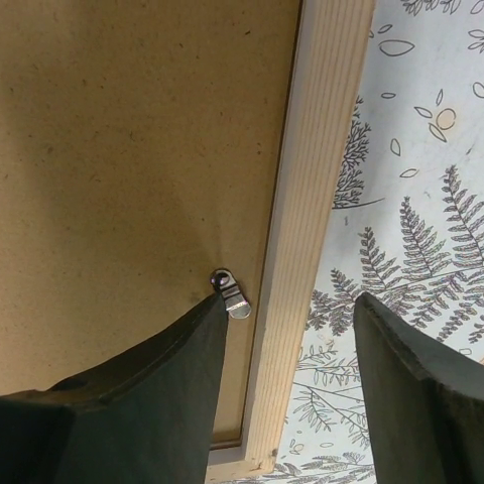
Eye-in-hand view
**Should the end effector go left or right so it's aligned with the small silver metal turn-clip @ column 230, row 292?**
left

